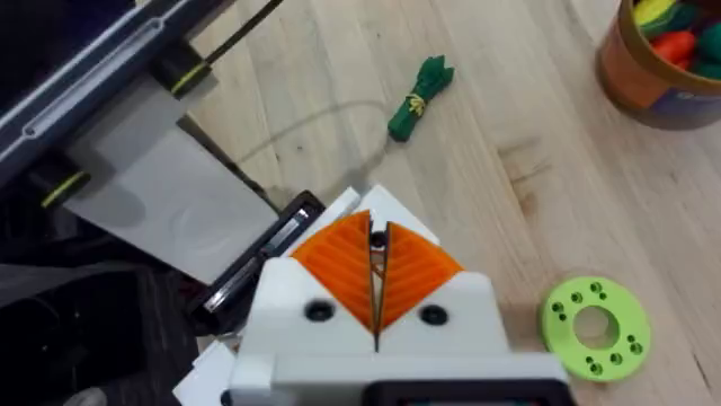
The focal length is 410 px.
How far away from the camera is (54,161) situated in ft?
0.491

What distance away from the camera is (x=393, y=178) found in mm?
438

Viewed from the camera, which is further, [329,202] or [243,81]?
[243,81]

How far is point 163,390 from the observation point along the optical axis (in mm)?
1375

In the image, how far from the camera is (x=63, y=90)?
144 millimetres

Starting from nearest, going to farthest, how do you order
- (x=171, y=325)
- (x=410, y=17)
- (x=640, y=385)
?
(x=640, y=385) → (x=410, y=17) → (x=171, y=325)

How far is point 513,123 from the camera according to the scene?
434mm

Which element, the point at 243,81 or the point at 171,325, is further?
the point at 171,325

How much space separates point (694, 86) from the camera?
0.331m

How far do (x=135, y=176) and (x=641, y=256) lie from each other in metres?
0.422

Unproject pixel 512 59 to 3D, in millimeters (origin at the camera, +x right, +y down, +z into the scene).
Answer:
(160, -151, 451)

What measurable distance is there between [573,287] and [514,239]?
67 mm

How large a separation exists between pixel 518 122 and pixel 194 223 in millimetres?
348

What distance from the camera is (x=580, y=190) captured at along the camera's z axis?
410 millimetres

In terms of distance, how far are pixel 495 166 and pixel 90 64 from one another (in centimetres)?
36.4

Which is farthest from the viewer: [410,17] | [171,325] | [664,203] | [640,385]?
[171,325]

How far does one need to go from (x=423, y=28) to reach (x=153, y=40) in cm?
38.3

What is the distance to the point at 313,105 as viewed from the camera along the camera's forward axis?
471 millimetres

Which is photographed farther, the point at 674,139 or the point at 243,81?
the point at 243,81

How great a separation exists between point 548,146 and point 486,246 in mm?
123

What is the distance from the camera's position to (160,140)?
17.7 cm

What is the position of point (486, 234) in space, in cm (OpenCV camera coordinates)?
(12.1, 3.7, 41.2)

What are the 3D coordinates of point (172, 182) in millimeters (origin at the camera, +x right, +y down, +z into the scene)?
(-88, -7, 189)
